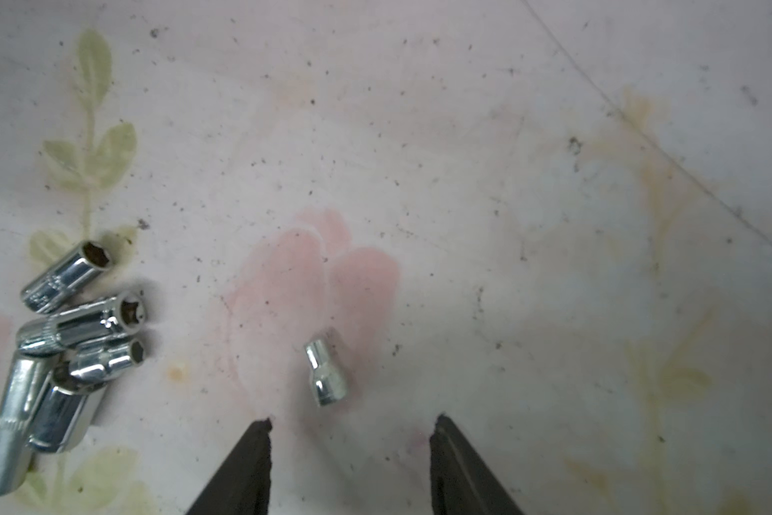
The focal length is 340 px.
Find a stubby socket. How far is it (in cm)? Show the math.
Location: (73, 271)
Edges: (54, 263), (76, 292)
Span in the image = √((76 - 54)² + (292 - 263)²) = 36 px
Physical span ≈ 1.1 cm
Depth = focal length · physical span / span in the image = 340 · 1.1 / 36 = 10.4 cm
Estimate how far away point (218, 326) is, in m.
0.12
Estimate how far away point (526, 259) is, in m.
0.11
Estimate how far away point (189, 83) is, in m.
0.12
